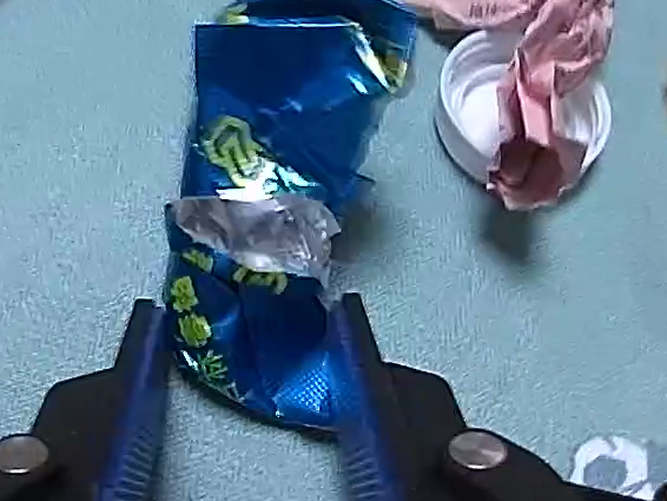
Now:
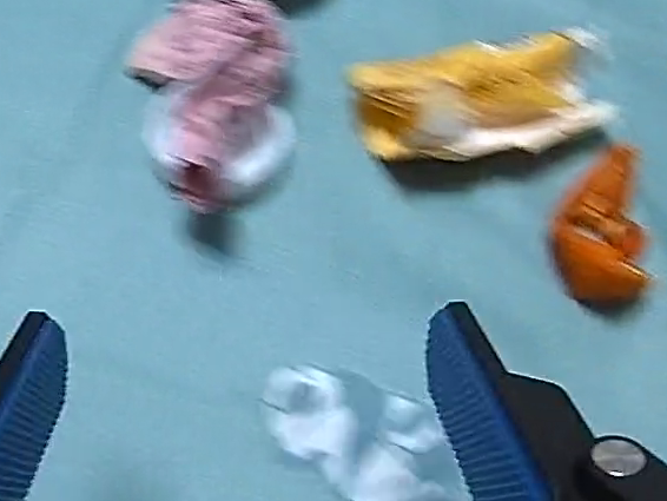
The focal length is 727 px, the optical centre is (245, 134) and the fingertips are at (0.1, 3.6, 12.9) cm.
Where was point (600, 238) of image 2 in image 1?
out of view
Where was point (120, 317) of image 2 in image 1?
[413, 334]
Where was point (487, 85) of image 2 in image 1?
out of view
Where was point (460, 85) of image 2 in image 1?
out of view
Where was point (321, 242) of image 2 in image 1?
[635, 266]
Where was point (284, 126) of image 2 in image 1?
[604, 109]
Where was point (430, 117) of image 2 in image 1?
out of view
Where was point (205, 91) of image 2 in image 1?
[540, 47]
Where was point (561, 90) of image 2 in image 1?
out of view
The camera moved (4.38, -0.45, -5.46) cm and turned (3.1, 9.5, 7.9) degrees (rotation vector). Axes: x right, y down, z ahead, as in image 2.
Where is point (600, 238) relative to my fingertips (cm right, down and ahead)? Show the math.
Same point in image 1: out of view, so can't triangulate
Estimated depth: about 19.5 cm
Right of the camera: about 10.5 cm
Down from the camera: about 3.1 cm
From the fingertips = (right, down, depth) - fingertips = (10.5, 3.1, 19.5) - (0.1, 3.6, 12.9) = (10.4, -0.5, 6.6) cm
Is that point where the fingertips would close? no
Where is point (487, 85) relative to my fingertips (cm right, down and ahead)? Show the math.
Same point in image 1: out of view, so can't triangulate
Estimated depth: about 21.9 cm
Right of the camera: about 7.6 cm
Down from the camera: about -1.5 cm
From the fingertips = (right, down, depth) - fingertips = (7.6, -1.5, 21.9) - (0.1, 3.6, 12.9) = (7.5, -5.1, 9.0) cm
Is that point where the fingertips would close? no
